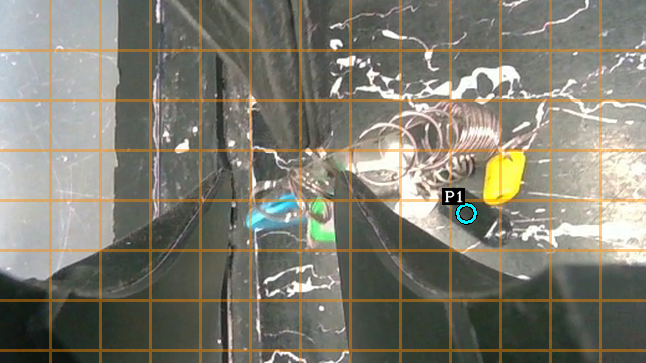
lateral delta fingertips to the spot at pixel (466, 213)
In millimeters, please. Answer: 118 millimeters right
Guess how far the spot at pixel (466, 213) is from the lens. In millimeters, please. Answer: Around 313 millimeters
